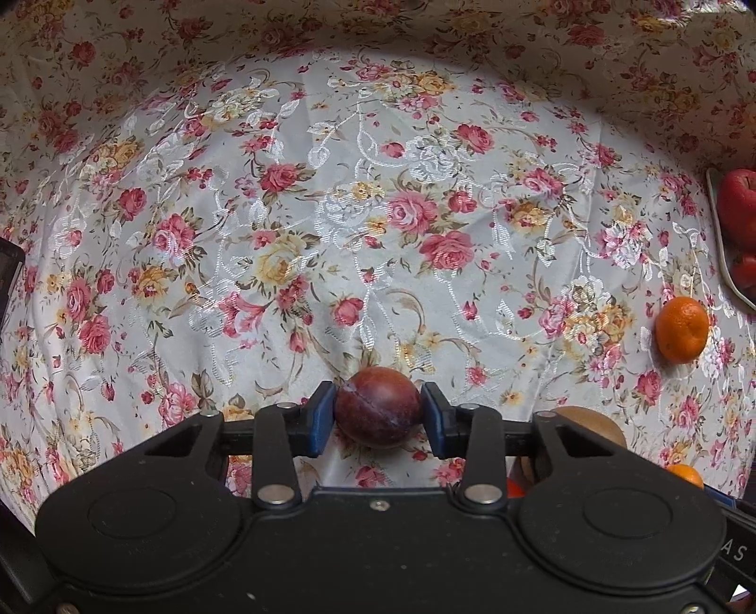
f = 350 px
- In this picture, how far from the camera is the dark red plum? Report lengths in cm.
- 13.2 centimeters
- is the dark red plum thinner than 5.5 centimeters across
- Yes
